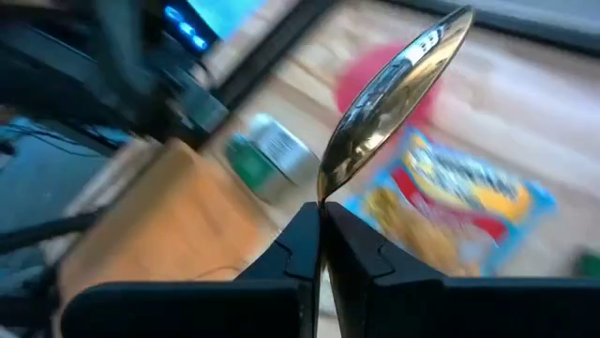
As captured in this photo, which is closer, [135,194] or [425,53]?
[425,53]

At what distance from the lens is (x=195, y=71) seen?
0.610 metres

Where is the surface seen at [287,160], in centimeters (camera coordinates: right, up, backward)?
(-1.3, 0.9, -36.6)

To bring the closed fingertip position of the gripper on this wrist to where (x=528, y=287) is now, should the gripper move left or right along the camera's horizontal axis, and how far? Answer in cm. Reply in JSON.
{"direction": "right", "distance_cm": 1.6}

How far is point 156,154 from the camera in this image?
556 millimetres

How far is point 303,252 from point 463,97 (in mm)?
348

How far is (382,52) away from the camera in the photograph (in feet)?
1.230

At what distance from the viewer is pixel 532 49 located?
0.335 m

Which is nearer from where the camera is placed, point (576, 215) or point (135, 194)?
point (576, 215)

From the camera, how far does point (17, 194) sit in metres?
2.292

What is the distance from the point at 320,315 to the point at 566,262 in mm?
221

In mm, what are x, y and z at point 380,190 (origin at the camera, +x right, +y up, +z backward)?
(84, -23, -313)

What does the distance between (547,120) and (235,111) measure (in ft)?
1.344

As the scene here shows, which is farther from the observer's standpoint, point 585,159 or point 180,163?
point 180,163

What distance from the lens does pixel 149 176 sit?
1.543 ft

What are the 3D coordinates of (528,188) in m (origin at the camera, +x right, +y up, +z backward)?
(0.189, -0.017, -0.248)

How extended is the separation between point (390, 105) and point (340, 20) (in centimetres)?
46.1

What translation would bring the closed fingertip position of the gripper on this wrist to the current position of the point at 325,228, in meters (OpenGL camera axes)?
(-0.002, 0.000, 0.018)

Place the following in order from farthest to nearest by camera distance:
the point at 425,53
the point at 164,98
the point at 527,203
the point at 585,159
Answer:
the point at 164,98 → the point at 585,159 → the point at 527,203 → the point at 425,53

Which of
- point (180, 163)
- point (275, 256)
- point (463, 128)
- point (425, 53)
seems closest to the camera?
point (275, 256)

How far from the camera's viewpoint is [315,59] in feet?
1.583

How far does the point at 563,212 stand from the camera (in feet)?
0.858

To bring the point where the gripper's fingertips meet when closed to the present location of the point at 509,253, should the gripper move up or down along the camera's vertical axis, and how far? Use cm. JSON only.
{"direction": "down", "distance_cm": 5.4}

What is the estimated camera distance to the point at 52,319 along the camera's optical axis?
19.58 inches

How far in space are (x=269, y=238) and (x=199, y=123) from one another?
0.779 feet

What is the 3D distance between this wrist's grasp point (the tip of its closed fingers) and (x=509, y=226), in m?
0.215

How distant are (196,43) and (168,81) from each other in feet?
5.867
